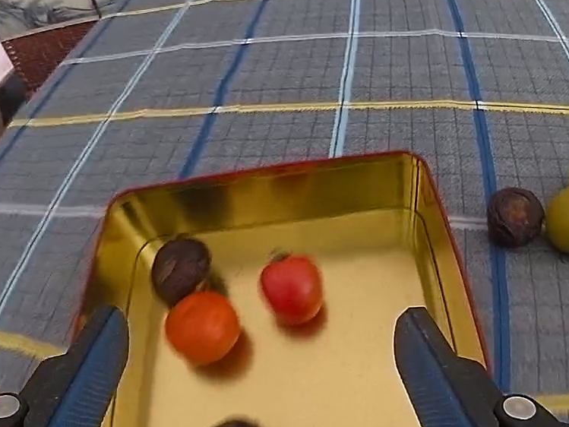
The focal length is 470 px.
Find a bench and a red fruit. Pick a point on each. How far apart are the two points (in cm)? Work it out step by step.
Bench: pixel (332, 55), depth ≈ 40.0 cm
Red fruit: pixel (292, 288), depth ≈ 22.4 cm
Difference in the image plane ≈ 17.4 cm
Depth difference = 40.0 − 22.4 = 17.6 cm
Distance = √(difference in the image plane² + depth difference²) = √(17.4² + 17.6²) = 24.7 cm
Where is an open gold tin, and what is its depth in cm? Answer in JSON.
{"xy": [438, 222], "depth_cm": 21.3}
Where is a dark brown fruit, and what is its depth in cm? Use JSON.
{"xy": [181, 269], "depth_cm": 24.3}
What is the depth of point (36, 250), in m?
0.312
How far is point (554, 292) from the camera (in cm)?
21.2
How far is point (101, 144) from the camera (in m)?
0.380
